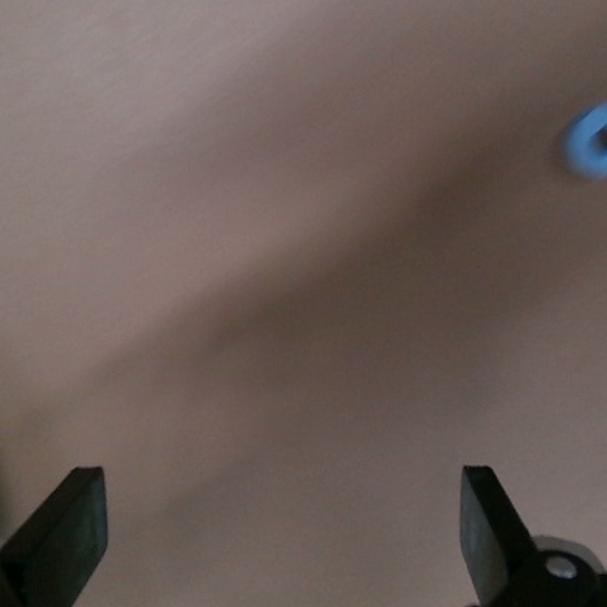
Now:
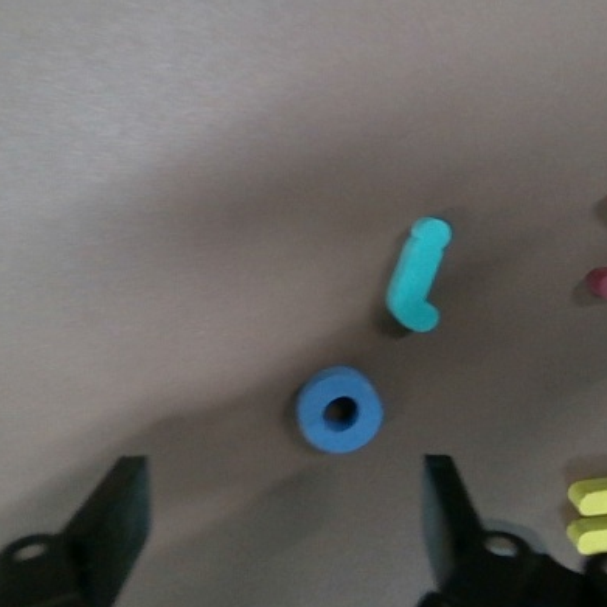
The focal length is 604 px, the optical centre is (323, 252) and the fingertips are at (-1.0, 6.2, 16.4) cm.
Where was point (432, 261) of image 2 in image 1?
out of view
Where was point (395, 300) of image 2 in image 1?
out of view
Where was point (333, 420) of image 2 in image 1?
[599, 147]
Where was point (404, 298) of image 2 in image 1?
out of view
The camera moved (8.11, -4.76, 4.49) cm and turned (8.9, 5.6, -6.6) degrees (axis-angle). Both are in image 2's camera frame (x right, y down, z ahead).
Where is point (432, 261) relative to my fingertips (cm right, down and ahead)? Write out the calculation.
In image 1: out of view, so can't triangulate
Depth by eye ≈ 17.4 cm
Right of the camera = (x - centre x) · depth / focal length = (432 - 323) · 17.4 / 604 = 3.1 cm
Down from the camera = (y - centre y) · depth / focal length = (261 - 252) · 17.4 / 604 = 0.3 cm
From the fingertips = (right, down, depth) - fingertips = (3.1, 0.3, 17.4) - (-1.0, 6.2, 16.4) = (4.1, -5.9, 1.0) cm
Between the fingers? no
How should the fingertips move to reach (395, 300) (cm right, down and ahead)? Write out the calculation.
In image 1: out of view, so can't triangulate
Depth by eye ≈ 17.5 cm
Right of the camera = (x - centre x) · depth / focal length = (395 - 323) · 17.5 / 604 = 2.1 cm
Down from the camera = (y - centre y) · depth / focal length = (300 - 252) · 17.5 / 604 = 1.4 cm
From the fingertips = (right, down, depth) - fingertips = (2.1, 1.4, 17.5) - (-1.0, 6.2, 16.4) = (3.1, -4.8, 1.1) cm
Between the fingers? no
